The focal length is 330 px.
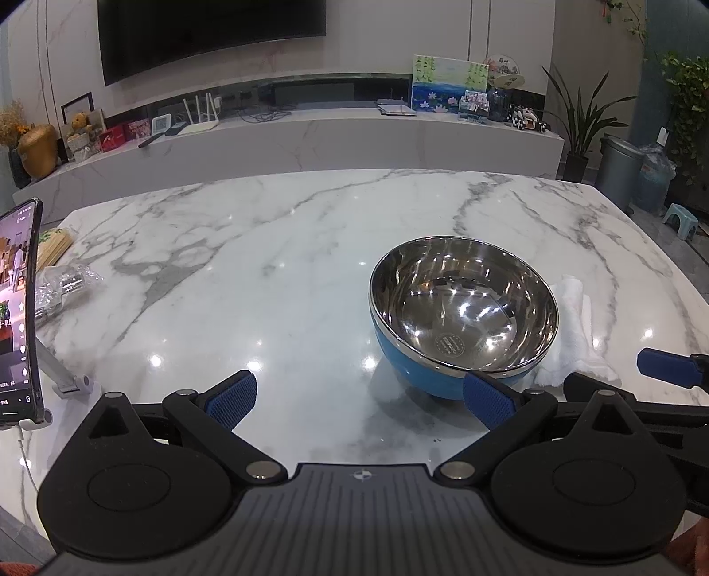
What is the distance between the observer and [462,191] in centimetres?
48.7

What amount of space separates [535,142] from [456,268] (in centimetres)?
152.0

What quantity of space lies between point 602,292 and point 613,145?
5.256 ft

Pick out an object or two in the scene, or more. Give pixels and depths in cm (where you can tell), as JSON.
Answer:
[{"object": "stand", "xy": [65, 377]}, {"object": "folded white cloth", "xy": [576, 328], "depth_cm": 23.8}, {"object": "low marble console", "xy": [310, 138], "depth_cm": 130.9}, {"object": "bowl", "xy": [461, 310], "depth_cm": 23.6}, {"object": "bamboo mat", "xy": [53, 246]}, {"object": "marble table", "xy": [266, 266], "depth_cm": 34.0}]

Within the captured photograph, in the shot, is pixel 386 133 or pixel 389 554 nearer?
pixel 389 554

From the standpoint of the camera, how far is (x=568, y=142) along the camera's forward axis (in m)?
1.442

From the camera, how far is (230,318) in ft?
0.934

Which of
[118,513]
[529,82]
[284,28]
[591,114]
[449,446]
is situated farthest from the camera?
[529,82]

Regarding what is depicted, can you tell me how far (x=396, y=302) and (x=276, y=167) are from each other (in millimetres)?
1354

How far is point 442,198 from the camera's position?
46.3 cm

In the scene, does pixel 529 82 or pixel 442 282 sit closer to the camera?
pixel 442 282

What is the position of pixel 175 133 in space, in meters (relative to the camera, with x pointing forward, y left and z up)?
(1.271, 0.894, 0.783)

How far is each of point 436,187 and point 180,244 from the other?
38.4 centimetres

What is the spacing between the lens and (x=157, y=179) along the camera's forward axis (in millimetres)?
1323

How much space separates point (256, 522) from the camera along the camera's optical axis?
4.5 cm

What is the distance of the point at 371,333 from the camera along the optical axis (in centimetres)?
27.4

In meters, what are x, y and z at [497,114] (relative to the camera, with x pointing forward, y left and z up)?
(1.360, -0.672, 0.895)

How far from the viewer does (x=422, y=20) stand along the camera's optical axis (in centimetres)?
114.1
